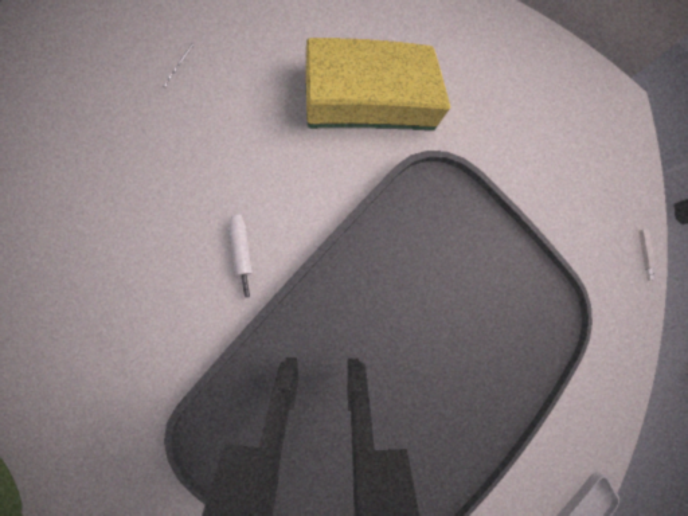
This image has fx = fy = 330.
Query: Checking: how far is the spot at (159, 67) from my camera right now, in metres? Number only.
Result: 0.21
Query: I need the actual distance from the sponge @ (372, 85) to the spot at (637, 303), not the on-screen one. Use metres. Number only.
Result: 0.31
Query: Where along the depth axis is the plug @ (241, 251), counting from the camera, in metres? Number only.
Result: 0.19
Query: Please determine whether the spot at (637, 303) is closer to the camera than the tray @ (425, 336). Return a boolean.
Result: False
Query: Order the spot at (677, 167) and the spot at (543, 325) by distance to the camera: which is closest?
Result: spot at (543, 325)
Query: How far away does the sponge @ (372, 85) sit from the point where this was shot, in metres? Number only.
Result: 0.19
